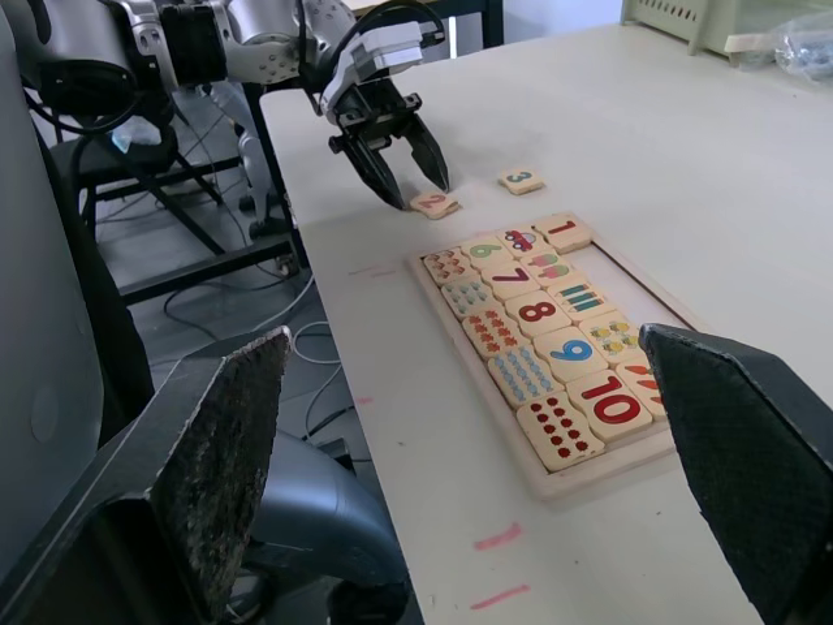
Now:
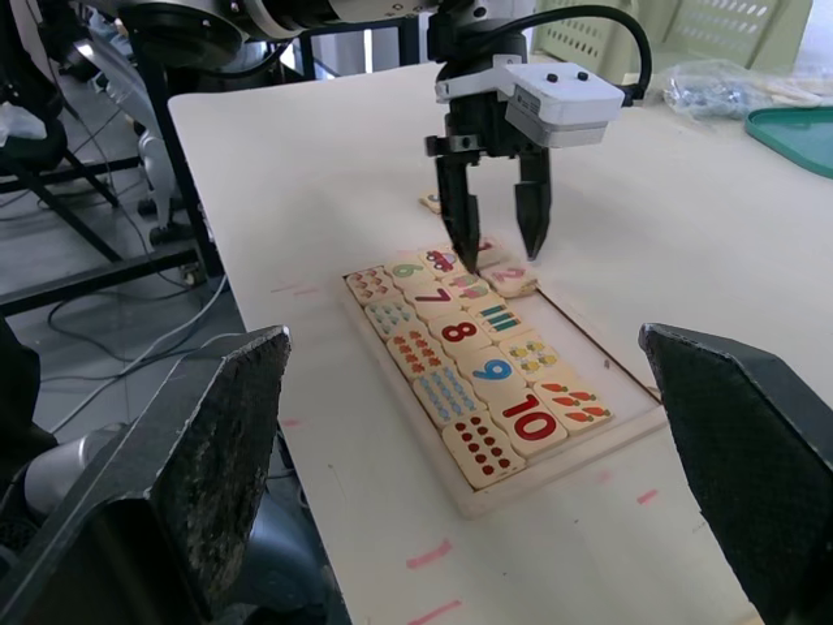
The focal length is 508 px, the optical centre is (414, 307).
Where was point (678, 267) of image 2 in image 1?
[790, 242]
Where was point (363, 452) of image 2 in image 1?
[435, 430]
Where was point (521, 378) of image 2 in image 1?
[602, 359]
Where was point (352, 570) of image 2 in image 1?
[420, 544]
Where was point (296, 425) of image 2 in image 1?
[369, 402]
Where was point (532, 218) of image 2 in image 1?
moved
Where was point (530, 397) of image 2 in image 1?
[612, 379]
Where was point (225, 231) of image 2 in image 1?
[310, 217]
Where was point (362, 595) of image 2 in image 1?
[429, 569]
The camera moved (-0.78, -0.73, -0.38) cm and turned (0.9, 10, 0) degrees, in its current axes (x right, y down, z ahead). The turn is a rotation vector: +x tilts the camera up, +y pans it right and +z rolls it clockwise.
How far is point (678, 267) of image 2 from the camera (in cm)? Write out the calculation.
In image 1: (790, 242)
Lens distortion: too large to triangulate
Estimated depth ≈ 35.8 cm
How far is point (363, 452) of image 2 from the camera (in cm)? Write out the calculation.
In image 1: (435, 430)
Lens distortion: small
Corrected for the turn = (435, 430) rotated by (-0.9, -10, 0) degrees = (346, 440)
Disparity in x = 346 − 363 = -17 px
Pixels from centre = 346 − 414 = -68 px
Depth = (focal length × move right − pixels from centre × move ahead) / disparity = (508 × (-0.78) − (-68) × (-0.38)) / (-17) = (-396.24 − 25.84) / (-17) = -422.08 / (-17) = 24.8 cm
